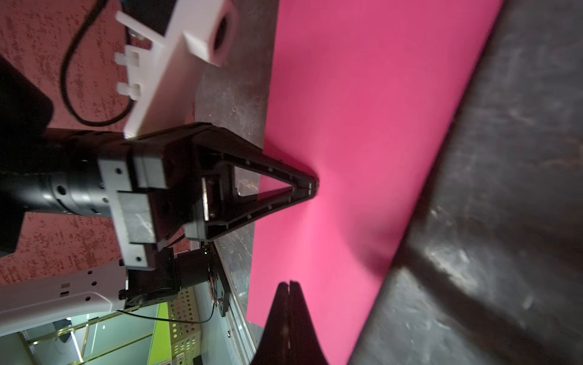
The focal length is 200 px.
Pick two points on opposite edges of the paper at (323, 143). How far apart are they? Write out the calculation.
Real size ≈ 9.2 cm
Edges: (267, 119), (422, 185)
Apparent size = √((422 - 267)² + (185 - 119)²) = 168 px
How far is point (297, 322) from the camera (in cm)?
6.8
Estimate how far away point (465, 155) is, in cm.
7.4
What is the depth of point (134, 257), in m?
0.108
